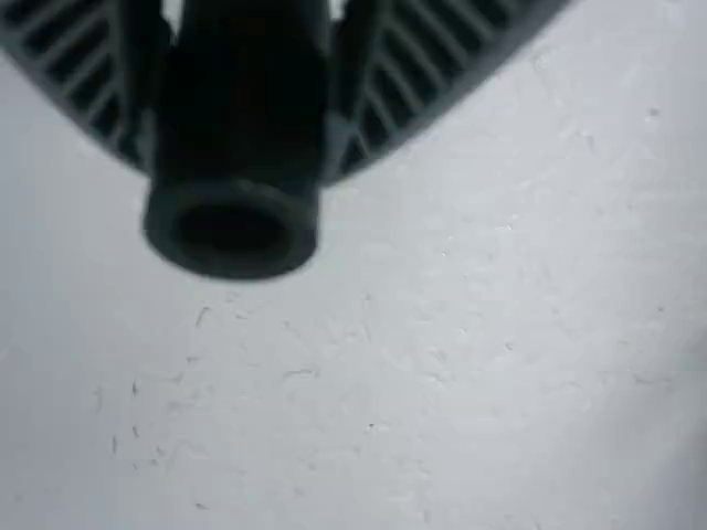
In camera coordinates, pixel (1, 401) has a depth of 33.8 centimeters.
